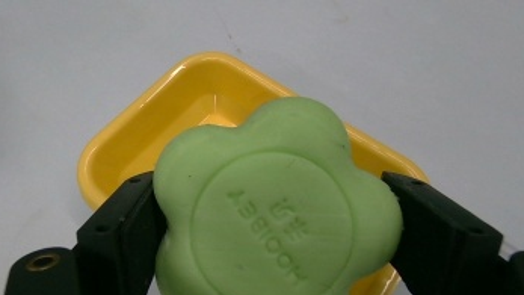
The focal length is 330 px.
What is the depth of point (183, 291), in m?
0.075
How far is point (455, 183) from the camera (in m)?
0.161
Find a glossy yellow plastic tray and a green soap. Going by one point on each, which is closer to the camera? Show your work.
Glossy yellow plastic tray: pixel (210, 91), depth ~ 17.1 cm
Green soap: pixel (286, 223), depth ~ 7.1 cm
Compare the depths: 7.1 < 17.1
Closer to the camera: green soap
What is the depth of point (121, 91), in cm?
19.9
